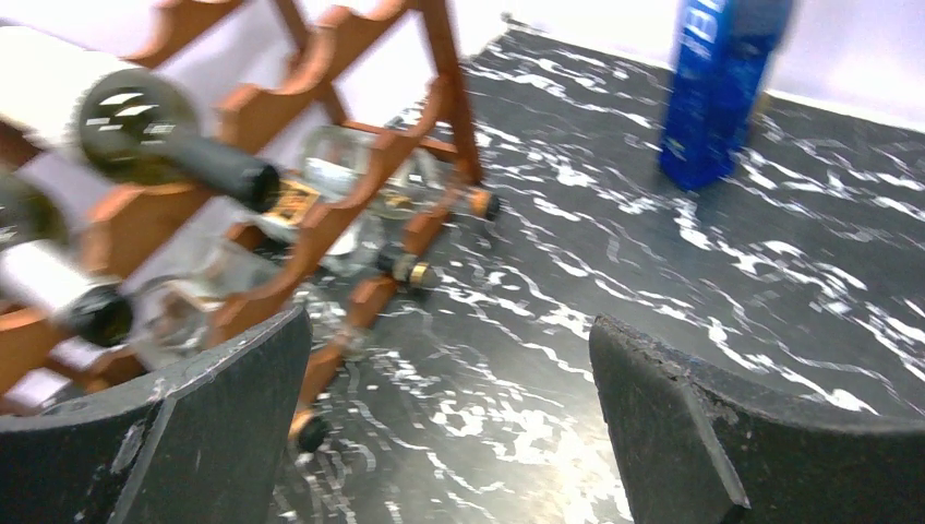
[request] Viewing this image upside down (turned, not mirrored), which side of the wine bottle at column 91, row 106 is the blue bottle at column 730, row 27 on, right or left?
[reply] Left.
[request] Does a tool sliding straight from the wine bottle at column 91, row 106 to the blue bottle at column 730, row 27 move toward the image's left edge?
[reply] No.
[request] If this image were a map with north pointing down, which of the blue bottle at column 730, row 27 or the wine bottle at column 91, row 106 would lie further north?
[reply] The wine bottle.
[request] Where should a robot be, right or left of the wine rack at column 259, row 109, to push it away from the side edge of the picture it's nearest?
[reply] Left.
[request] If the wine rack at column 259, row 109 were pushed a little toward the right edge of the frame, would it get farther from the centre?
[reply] No.
